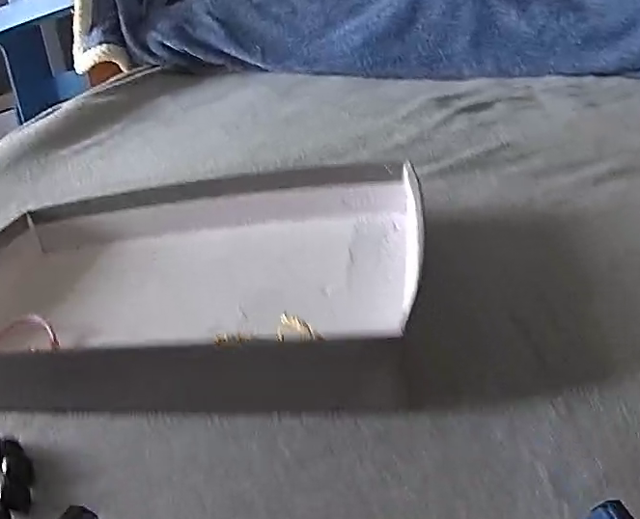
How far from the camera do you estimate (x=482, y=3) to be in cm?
86.2

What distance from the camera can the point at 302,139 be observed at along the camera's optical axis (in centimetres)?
58.4

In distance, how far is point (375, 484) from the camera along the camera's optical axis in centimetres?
19.3

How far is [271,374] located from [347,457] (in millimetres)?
42

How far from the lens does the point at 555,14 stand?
828mm

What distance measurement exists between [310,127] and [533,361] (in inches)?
17.22

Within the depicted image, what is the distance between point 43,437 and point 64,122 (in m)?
0.648

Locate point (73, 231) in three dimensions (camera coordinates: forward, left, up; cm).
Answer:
(42.4, 18.6, 2.6)

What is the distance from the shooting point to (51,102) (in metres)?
1.919

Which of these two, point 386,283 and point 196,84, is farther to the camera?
point 196,84

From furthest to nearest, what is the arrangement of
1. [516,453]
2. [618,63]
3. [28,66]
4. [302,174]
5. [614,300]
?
[28,66]
[618,63]
[302,174]
[614,300]
[516,453]

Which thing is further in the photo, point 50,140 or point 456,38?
point 456,38

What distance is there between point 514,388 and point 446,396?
2.9 centimetres

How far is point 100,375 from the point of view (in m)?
0.234

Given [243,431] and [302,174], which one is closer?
[243,431]

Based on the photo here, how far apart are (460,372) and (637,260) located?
14.4cm

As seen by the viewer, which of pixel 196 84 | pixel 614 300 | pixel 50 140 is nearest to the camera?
pixel 614 300

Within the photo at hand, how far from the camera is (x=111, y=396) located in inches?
9.46

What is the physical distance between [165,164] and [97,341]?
0.325m

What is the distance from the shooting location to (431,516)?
0.177m

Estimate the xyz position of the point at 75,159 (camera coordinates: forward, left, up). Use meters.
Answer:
(0.670, 0.292, 0.127)

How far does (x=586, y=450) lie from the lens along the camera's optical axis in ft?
0.624

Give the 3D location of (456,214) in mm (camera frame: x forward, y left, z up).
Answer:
(389, -90, 31)
